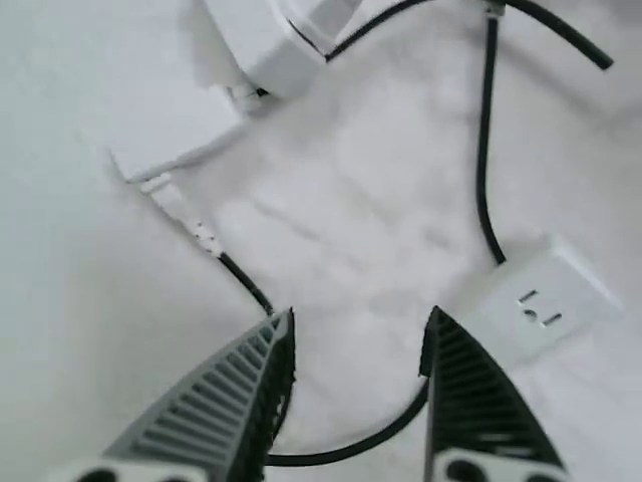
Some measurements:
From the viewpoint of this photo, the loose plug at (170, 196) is 16.5 cm away.
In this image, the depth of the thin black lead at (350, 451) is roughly 20.3 cm.
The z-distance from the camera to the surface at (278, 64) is 14.4 cm.
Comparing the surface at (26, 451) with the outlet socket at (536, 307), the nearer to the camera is the outlet socket at (536, 307).
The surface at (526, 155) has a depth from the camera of 15.7 cm.
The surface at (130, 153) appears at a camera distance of 15.7 cm.
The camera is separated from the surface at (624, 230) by 16.2 cm.
